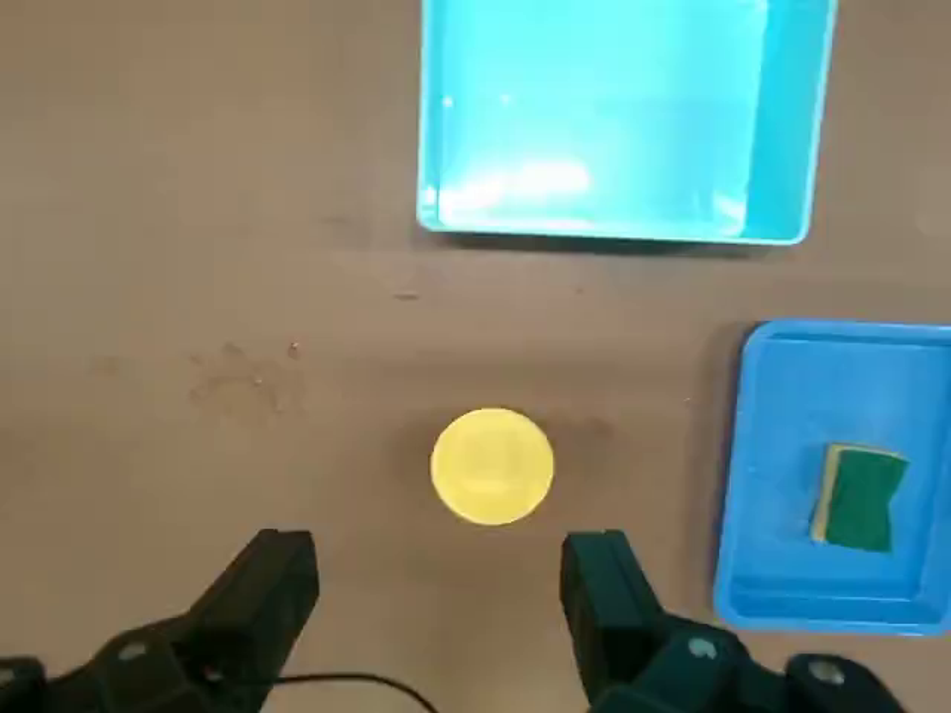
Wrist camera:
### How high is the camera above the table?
It's 58.2 centimetres up.

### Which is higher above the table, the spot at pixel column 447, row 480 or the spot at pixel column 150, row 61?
It's the spot at pixel column 447, row 480.

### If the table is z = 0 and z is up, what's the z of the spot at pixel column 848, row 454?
Its height is 2.4 centimetres.

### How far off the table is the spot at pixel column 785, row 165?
Its height is 6.1 centimetres.

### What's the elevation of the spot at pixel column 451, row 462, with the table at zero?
Its height is 3.7 centimetres.

